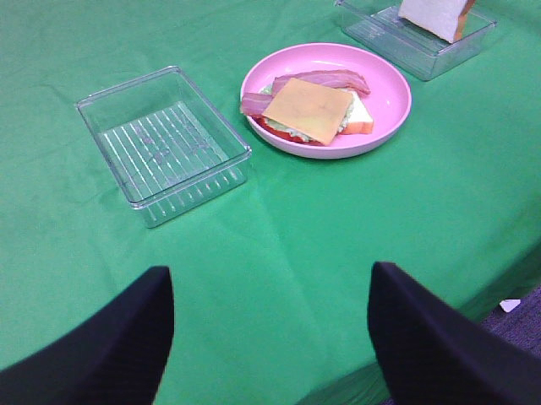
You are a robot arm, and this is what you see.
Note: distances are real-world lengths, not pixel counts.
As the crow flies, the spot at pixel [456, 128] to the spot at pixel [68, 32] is 24.2 inches.
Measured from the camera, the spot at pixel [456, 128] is 20.4 inches away.
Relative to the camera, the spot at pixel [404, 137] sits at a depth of 20.0 inches.
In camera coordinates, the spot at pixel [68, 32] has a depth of 27.3 inches.
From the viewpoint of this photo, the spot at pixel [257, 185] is 18.3 inches away.
